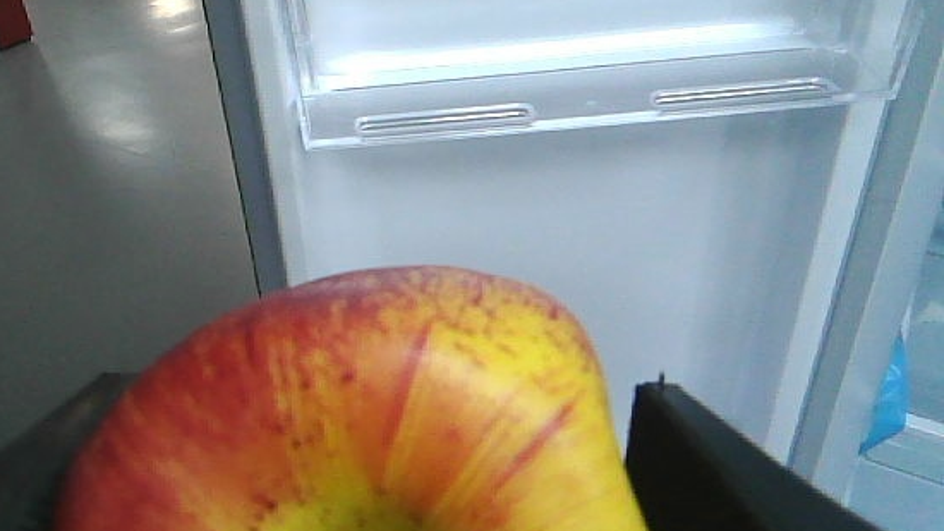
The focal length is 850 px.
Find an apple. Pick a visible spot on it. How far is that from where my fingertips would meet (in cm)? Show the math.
Where the fingertips would meet: at (397, 438), depth ≈ 12.0 cm
Apple: at (369, 468), depth ≈ 8.1 cm
Ahead = object depth - fingertip depth = 8.1 - 12.0 = -3.9 cm
Right of the fingertips ≈ -0.3 cm
Down from the fingertips ≈ -0.7 cm
Distance = sqrt(ahead^2 + right^2 + down^2) = sqrt((-3.9)^2 + (-0.3)^2 + (-0.7)^2) = 4.0 cm
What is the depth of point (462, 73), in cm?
43.3
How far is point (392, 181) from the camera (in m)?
0.48
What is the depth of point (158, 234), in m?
2.33
